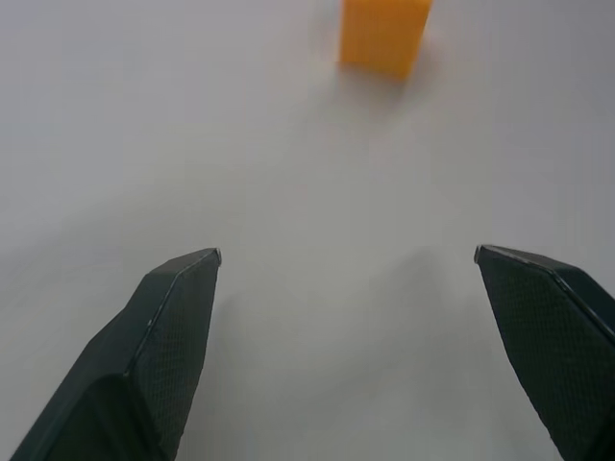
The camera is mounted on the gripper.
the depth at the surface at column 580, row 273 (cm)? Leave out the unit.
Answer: 7.1
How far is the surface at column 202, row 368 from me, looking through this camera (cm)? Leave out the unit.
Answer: 8.4
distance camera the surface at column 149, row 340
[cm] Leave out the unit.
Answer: 6.1
